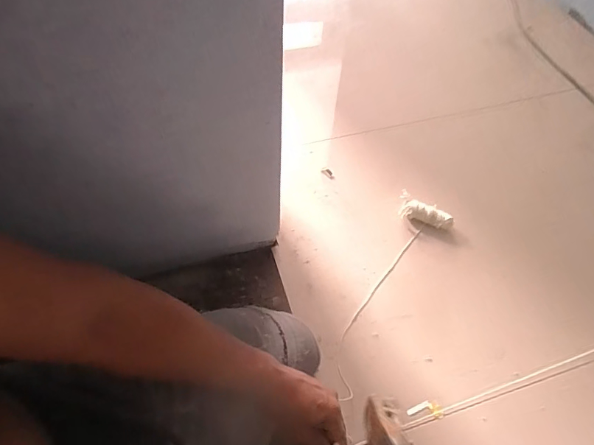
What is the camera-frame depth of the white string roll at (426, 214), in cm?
81.9
